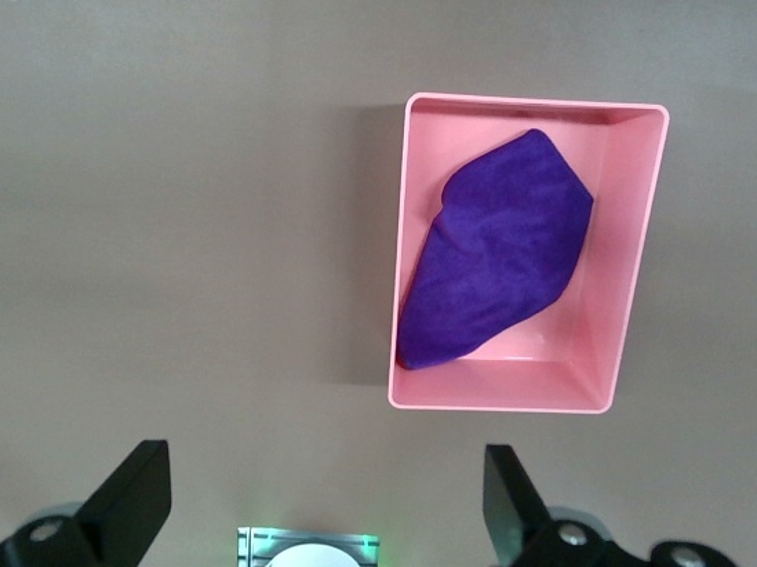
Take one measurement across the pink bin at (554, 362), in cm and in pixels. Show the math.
Real span ≈ 25.2 cm
Edge pixels: (398, 249), (639, 263)
Span in pixels = sqrt((639 - 398)^2 + (263 - 249)^2) = 241 px
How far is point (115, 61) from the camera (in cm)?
55.4
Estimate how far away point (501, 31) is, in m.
0.552
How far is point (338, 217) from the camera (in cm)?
60.7
